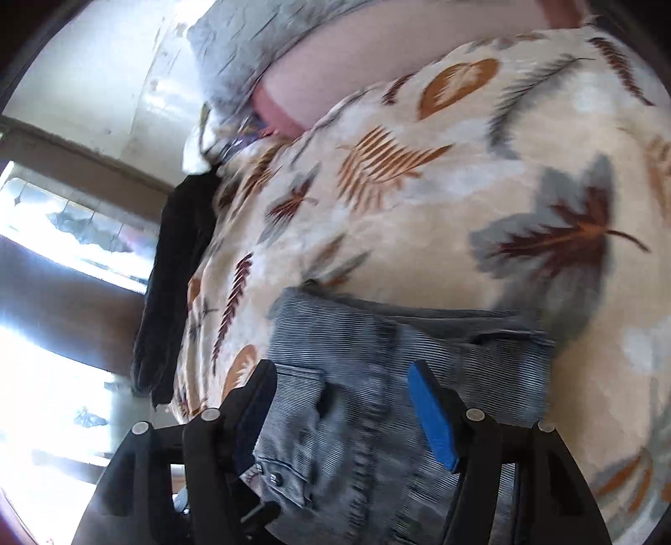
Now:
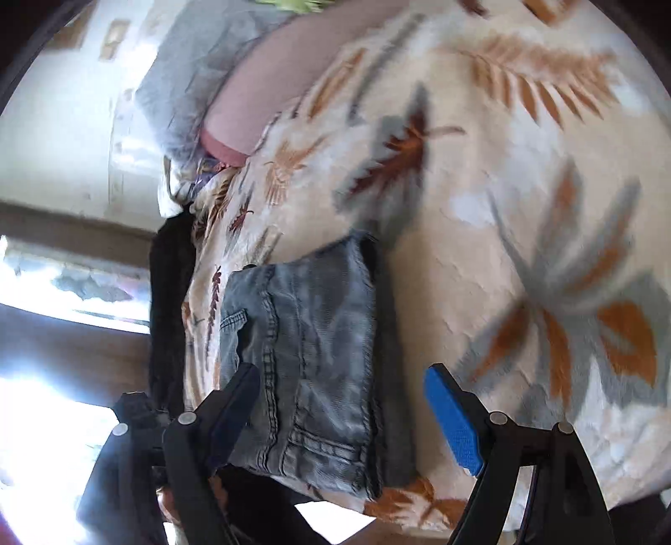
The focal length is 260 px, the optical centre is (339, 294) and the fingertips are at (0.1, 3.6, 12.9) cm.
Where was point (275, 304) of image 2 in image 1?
[391, 390]
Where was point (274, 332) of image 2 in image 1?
[378, 426]
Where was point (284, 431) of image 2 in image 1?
[374, 531]
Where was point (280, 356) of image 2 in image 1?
[383, 459]
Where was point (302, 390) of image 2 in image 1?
[411, 502]
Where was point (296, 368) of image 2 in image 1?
[404, 476]
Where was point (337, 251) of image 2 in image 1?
[510, 349]
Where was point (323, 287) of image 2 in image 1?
[476, 389]
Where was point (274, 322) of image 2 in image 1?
[379, 410]
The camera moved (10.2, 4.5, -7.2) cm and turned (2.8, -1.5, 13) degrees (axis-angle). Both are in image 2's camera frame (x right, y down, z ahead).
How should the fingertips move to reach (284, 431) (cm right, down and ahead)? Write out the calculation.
Same point in image 1: (374, 531)
Lens distortion: too large to triangulate
Depth by eye: about 17.8 cm
Right of the camera: about -4.3 cm
Down from the camera: about 10.6 cm
From the fingertips = (right, down, depth) - fingertips = (-4.3, 10.6, 17.8) - (0.1, 3.6, 12.9) = (-4.4, 7.0, 4.9) cm
Between the fingers? no
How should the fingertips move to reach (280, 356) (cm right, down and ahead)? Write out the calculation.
Same point in image 1: (383, 459)
Lens distortion: too large to triangulate
Depth by eye: about 19.5 cm
Right of the camera: about -4.6 cm
Down from the camera: about 4.9 cm
From the fingertips = (right, down, depth) - fingertips = (-4.6, 4.9, 19.5) - (0.1, 3.6, 12.9) = (-4.7, 1.3, 6.6) cm
Between the fingers? no
